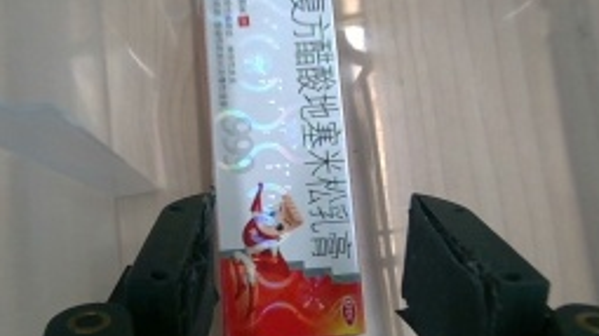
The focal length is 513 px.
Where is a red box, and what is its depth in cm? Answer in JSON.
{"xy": [281, 132], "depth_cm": 14.9}
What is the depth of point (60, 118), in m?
0.179
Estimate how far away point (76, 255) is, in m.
0.174
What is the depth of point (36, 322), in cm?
17.1
